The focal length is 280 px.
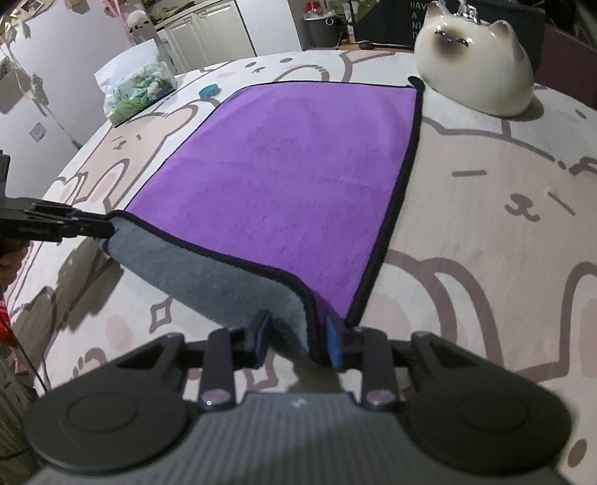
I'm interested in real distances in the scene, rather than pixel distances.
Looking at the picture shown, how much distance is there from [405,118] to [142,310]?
32.2 cm

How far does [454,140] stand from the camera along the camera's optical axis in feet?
0.756

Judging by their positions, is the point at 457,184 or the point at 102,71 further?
the point at 102,71

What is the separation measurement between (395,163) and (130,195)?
32.1 cm

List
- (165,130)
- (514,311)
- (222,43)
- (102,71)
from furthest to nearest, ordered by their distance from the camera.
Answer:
(222,43), (102,71), (165,130), (514,311)

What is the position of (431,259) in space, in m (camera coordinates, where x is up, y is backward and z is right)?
(-0.004, -0.178, 0.092)

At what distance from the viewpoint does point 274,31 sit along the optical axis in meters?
1.612

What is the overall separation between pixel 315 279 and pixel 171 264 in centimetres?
12.2

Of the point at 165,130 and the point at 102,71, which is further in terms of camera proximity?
the point at 102,71

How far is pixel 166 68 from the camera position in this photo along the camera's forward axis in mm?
482

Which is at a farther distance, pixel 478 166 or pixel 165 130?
pixel 165 130

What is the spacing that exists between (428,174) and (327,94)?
18.4 centimetres

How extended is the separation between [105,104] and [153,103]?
130 millimetres

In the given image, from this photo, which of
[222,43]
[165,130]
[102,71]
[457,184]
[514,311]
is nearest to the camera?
[514,311]

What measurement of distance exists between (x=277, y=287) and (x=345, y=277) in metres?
0.046

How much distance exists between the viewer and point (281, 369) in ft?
0.542

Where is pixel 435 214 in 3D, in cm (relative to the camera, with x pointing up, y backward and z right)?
(3.1, -19.4, 10.5)

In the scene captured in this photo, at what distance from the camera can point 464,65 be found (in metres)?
0.213

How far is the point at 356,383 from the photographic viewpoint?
150mm

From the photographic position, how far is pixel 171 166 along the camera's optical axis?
0.311m

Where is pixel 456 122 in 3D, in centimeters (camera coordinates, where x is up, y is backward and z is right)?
(14.4, -24.3, 17.2)

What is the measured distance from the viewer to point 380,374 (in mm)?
67

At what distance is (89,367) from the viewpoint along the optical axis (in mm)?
194
